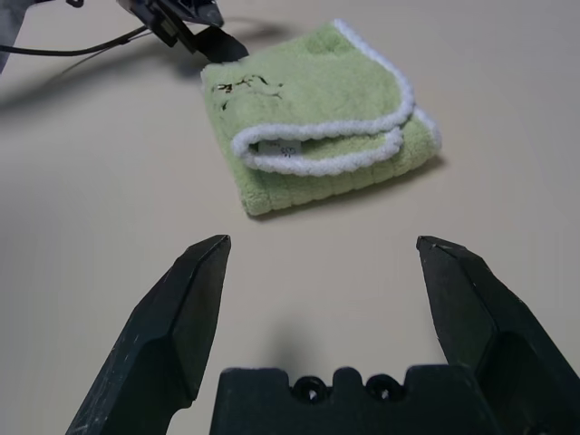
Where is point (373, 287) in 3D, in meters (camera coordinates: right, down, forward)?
(0.041, 0.033, 0.167)

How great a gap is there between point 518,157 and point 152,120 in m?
0.253

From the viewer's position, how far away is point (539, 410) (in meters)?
0.068

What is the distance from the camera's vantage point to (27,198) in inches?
8.84

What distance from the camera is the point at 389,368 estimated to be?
14.2 cm

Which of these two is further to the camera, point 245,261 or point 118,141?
point 118,141

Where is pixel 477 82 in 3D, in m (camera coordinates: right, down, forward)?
(0.149, -0.106, 0.279)

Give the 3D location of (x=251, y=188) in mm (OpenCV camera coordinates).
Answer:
(-19, -15, 198)

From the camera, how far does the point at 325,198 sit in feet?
0.673

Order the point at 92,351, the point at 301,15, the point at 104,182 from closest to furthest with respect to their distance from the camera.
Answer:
the point at 92,351
the point at 104,182
the point at 301,15

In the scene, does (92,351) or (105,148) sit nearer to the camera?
(92,351)

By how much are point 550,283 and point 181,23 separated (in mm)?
323

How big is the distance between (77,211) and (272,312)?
138mm

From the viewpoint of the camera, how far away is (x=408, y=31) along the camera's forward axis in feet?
1.144

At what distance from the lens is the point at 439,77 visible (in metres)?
0.286

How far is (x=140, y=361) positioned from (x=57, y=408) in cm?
10.6

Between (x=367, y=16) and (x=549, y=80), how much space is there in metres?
0.188

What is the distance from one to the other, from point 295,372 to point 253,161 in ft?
0.333

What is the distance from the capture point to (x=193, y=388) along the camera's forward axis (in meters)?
0.085

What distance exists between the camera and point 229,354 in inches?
5.93

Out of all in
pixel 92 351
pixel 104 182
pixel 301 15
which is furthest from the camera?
pixel 301 15

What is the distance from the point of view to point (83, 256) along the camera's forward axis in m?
0.191

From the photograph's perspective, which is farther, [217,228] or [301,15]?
[301,15]
